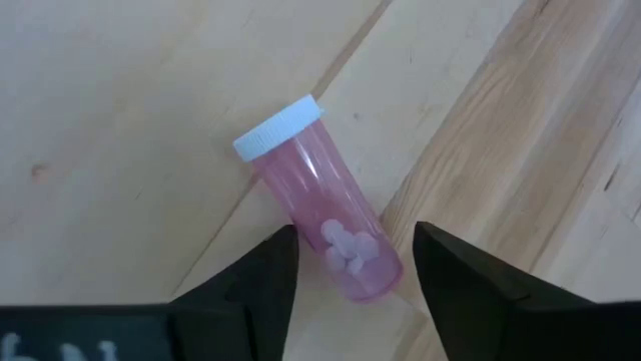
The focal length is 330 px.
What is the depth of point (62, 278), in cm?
8.9
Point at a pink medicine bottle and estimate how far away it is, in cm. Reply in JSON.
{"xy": [323, 213], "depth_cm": 9.6}
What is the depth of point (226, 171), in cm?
10.2
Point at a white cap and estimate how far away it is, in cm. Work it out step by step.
Location: (275, 127)
Edges: (239, 153), (317, 104)
Size in pixels = sqrt((317 - 239)**2 + (153 - 104)**2) = 92 px
Real size ~ 2.4 cm
Distance = focal length * real size / size in pixels = 330 * 2.4 / 92 = 8.6 cm
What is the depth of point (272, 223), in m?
0.11
